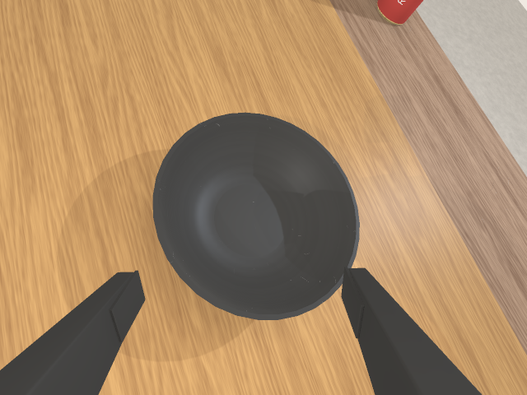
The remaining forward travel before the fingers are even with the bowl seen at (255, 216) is 116 mm.
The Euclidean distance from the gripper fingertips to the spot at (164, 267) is 106 mm.
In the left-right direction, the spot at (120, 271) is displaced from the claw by 85 mm to the left.
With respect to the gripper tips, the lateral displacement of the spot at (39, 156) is 145 mm to the left.
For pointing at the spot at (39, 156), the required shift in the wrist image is up.
